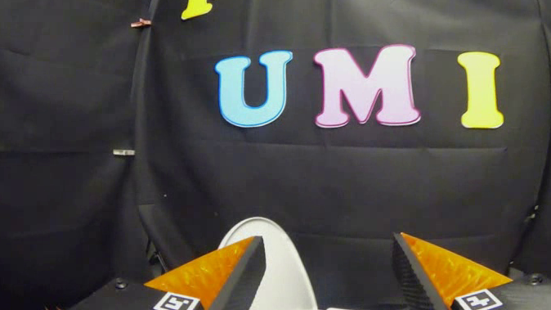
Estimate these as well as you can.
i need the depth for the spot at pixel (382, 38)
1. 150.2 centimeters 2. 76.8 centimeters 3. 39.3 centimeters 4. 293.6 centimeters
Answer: 2. 76.8 centimeters
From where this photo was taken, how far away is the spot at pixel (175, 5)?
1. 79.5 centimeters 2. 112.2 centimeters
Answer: 2. 112.2 centimeters
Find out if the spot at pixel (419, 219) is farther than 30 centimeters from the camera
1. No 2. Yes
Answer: 2. Yes
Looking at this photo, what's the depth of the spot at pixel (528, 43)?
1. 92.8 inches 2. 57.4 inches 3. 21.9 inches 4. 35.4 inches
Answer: 3. 21.9 inches
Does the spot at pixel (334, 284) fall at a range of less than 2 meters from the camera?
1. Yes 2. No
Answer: 1. Yes
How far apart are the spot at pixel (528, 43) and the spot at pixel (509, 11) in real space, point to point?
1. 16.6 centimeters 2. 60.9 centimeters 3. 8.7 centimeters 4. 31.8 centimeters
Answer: 1. 16.6 centimeters
